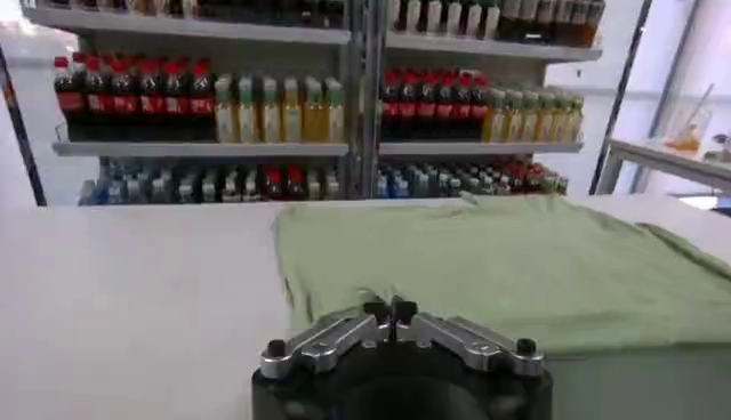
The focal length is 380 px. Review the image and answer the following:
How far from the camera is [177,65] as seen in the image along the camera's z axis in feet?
3.804

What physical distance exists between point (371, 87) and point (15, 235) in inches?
37.43

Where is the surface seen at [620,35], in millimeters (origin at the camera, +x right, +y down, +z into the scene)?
(1446, -1019, 2125)

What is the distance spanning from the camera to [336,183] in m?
1.388

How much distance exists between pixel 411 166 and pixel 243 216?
3.592 ft

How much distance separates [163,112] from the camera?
1.161 meters

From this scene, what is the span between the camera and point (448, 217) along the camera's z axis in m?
0.615

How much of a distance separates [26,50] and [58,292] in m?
1.606

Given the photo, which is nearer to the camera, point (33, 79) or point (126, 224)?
point (126, 224)

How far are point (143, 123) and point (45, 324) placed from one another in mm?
1002

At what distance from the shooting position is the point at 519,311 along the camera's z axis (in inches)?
15.60

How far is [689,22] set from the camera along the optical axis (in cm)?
216.4

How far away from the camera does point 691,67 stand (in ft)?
7.370

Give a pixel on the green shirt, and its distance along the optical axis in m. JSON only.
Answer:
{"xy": [514, 268], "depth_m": 0.480}

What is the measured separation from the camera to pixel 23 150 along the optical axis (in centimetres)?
102.9

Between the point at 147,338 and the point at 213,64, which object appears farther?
the point at 213,64

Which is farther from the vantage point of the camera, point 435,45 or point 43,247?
point 435,45

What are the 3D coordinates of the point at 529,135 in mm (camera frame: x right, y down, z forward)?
(650, -319, 1499)
